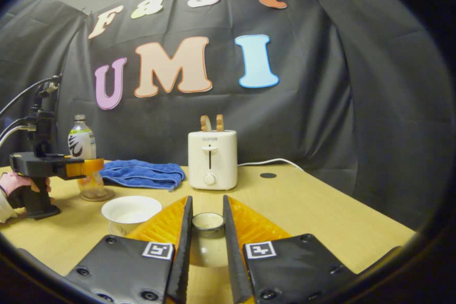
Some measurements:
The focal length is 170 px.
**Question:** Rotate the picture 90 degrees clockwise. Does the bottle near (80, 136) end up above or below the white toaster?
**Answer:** above

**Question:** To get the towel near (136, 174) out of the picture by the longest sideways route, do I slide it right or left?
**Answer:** right

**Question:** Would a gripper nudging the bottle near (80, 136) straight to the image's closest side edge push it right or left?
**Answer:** left

